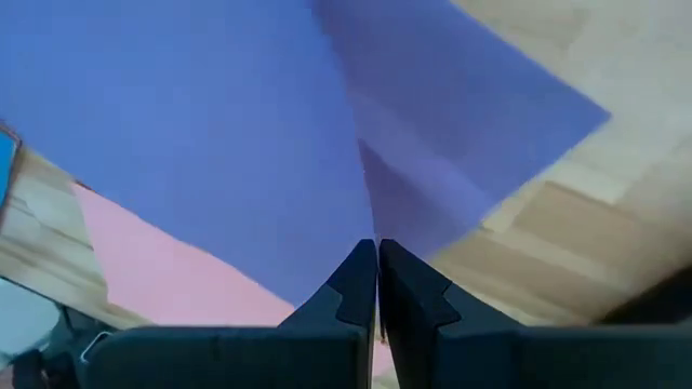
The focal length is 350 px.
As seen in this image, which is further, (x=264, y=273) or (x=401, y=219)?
(x=264, y=273)

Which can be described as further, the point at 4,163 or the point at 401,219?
the point at 4,163

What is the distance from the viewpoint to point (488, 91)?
0.444 feet

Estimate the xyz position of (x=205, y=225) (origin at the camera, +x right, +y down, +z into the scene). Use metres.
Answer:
(-0.105, 0.022, 0.257)

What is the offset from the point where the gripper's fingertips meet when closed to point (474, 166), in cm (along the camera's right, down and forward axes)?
(4.6, -3.2, 4.8)

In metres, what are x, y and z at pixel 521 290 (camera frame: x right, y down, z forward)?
(0.098, 0.053, 0.196)

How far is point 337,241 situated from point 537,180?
11.8cm

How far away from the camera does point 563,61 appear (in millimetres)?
121

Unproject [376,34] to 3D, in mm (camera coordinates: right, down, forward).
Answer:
(11, -63, 135)

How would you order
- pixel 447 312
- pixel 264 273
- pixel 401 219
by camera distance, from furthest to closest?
pixel 264 273, pixel 401 219, pixel 447 312

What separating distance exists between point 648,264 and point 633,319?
0.04 meters

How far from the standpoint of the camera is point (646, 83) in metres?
0.12

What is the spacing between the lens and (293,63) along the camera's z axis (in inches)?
6.07

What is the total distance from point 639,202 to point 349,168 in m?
0.13

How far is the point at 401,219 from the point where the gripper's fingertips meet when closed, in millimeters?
85

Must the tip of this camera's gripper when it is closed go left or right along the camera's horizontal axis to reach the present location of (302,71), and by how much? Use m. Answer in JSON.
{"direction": "left", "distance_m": 0.031}

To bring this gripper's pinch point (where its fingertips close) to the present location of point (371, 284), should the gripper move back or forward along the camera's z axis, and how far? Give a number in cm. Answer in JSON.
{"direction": "back", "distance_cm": 3.6}

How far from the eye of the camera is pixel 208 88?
17.8cm

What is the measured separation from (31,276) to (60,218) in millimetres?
240

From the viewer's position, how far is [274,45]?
0.15 meters

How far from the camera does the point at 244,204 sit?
22.8 centimetres

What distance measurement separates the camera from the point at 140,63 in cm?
18.2

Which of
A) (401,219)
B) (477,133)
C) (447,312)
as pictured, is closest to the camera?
(447,312)

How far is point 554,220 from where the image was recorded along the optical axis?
162 millimetres

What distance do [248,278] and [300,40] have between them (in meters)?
0.20

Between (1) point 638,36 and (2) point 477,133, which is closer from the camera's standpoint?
(1) point 638,36

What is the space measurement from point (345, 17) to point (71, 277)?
48.4 centimetres
